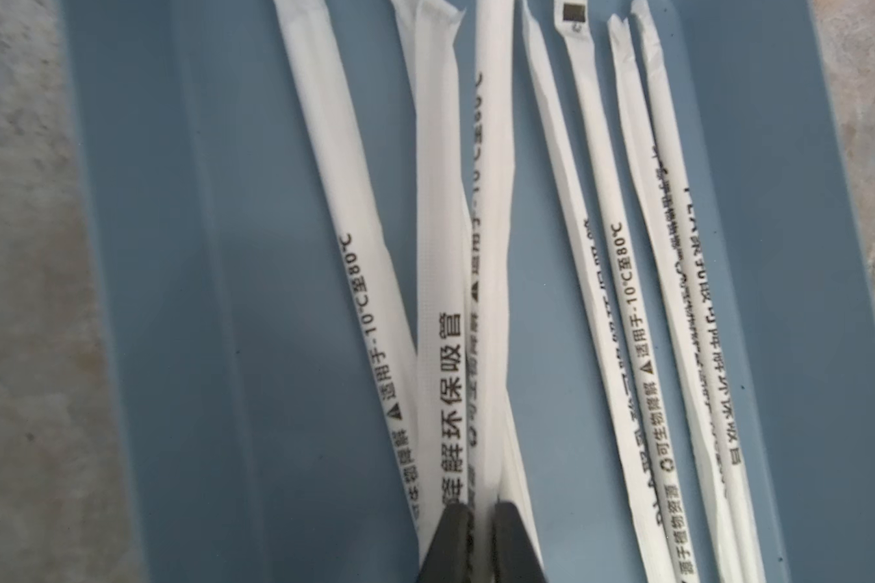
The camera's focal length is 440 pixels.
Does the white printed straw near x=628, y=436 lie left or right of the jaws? right
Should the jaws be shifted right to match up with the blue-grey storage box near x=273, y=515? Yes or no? no
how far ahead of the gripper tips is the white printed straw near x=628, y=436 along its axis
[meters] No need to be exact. 0.03 meters
